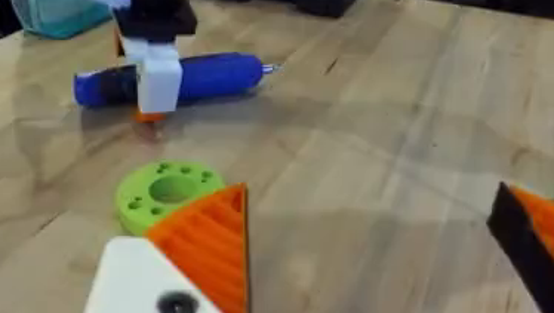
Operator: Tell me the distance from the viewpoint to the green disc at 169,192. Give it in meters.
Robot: Depth: 0.440 meters.
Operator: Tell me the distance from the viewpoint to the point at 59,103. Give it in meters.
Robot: Depth: 0.570 meters.
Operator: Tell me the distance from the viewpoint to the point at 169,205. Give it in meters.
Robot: Depth: 0.409 meters.
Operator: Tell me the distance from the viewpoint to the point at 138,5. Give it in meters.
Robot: Depth: 0.466 meters.
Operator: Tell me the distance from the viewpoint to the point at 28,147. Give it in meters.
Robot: Depth: 0.497 meters.
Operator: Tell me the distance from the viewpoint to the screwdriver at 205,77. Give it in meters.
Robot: Depth: 0.568 meters.
